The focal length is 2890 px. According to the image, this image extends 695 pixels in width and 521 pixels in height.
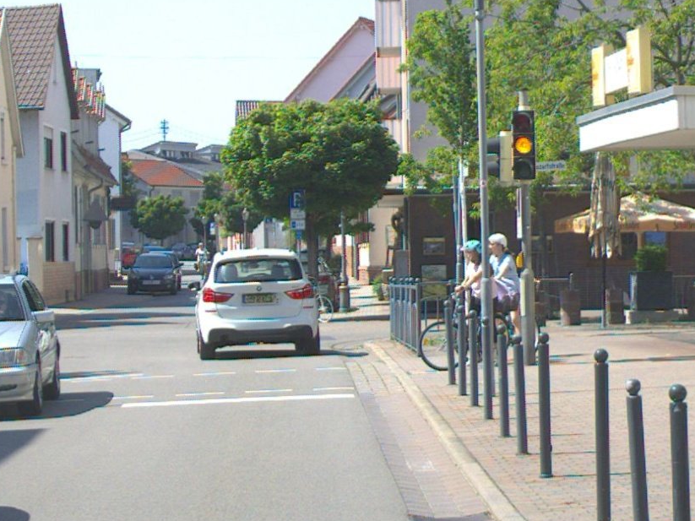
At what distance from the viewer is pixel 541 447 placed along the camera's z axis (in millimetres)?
22814

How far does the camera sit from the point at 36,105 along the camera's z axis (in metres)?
77.5

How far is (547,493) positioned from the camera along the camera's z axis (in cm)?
1927

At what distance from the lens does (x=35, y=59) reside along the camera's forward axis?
251 feet

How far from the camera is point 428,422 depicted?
27.0 m

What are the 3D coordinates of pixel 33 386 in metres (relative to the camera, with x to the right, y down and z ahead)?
(-3.17, 1.26, 29.17)

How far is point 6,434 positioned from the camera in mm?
27150

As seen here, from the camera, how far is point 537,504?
60.8 ft

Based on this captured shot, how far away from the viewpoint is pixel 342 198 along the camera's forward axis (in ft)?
213

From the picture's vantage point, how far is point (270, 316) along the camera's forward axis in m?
42.1
